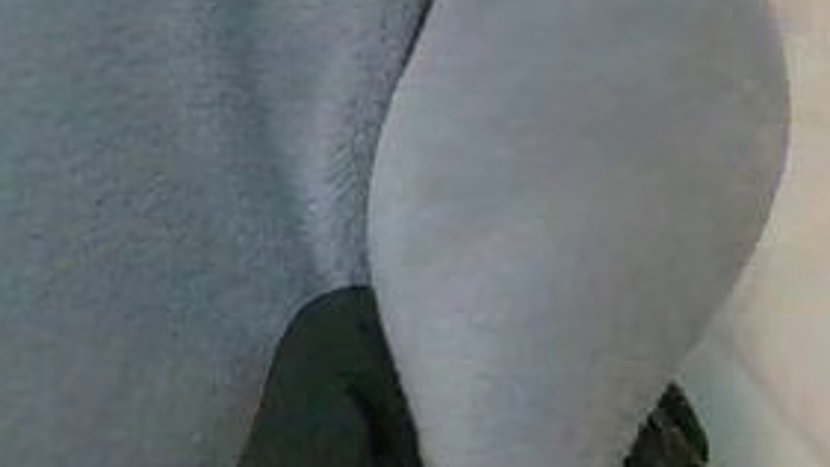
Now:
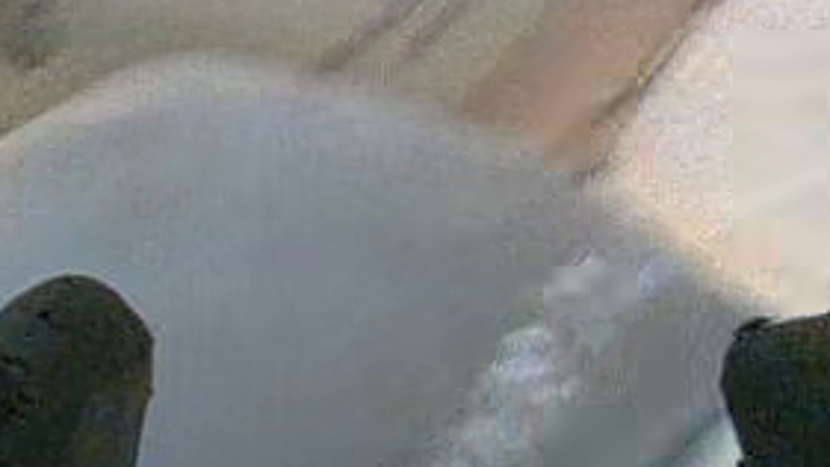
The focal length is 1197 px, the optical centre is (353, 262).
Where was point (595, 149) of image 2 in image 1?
out of view
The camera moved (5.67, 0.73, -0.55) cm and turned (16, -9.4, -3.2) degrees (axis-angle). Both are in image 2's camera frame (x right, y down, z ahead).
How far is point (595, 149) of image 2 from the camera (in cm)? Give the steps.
In image 1: out of view, so can't triangulate
Depth by eye ≈ 60.9 cm
